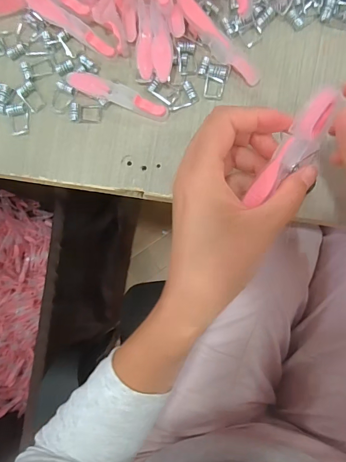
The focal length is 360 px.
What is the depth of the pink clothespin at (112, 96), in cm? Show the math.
Endpoints: (66, 76), (168, 112)
Actual span ≈ 8.0 cm
Apparent span = √((168 - 66)² + (112 - 76)²) = 108 px
Distance = focal length · actual span / apparent span = 360 · 8.0 / 108 = 26.7 cm
